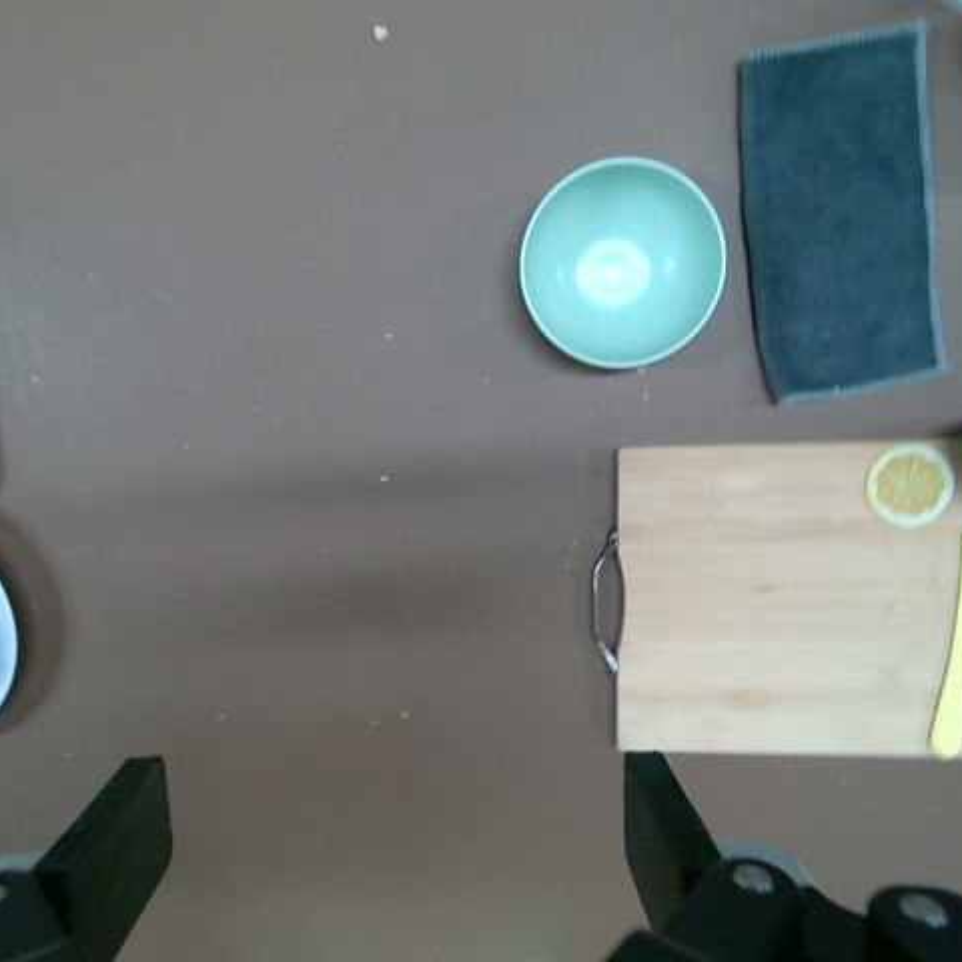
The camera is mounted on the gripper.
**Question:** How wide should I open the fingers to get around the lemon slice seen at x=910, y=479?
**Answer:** ~6.0 cm

